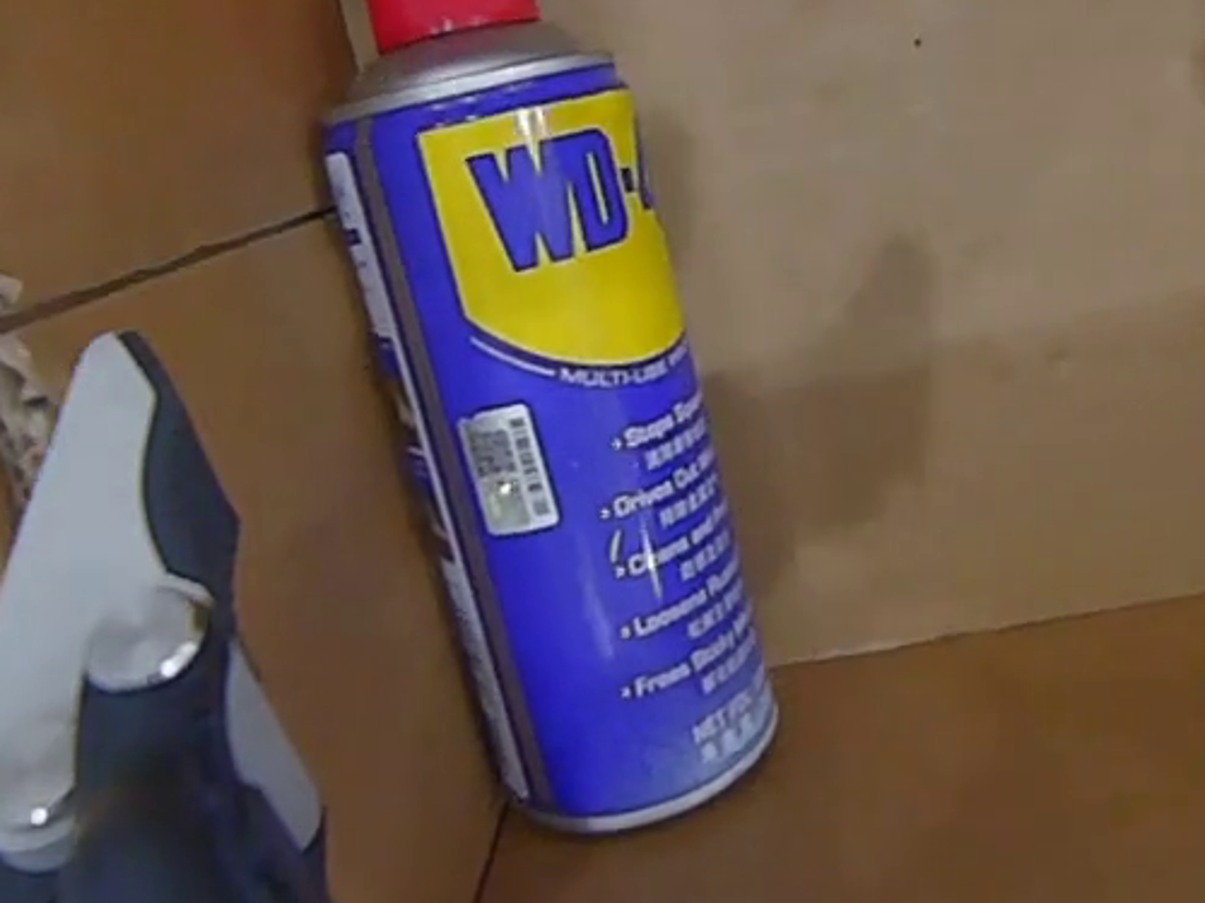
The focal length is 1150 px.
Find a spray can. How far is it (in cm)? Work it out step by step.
Position in the image: (485, 145)
Edge pixels: (393, 395), (680, 319)
Span in pixels = √((680 − 393)² + (395 − 319)²) = 297 px
Actual span ≈ 5.9 cm
Distance = focal length × actual span ÷ span in pixels = 1150 × 5.9 ÷ 297 = 22.8 cm
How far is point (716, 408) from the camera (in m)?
0.289
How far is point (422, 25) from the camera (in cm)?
22.4
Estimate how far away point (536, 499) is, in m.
0.227
